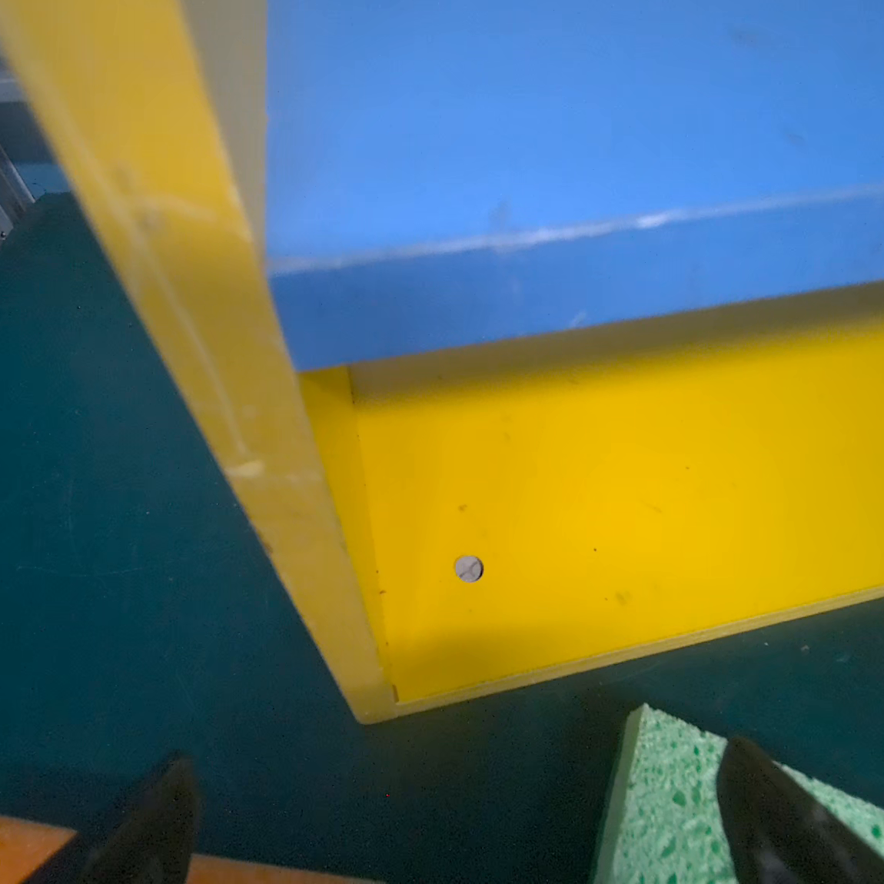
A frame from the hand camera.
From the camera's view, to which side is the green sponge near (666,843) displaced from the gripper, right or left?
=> Right.
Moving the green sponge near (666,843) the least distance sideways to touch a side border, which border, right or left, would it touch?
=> Right.
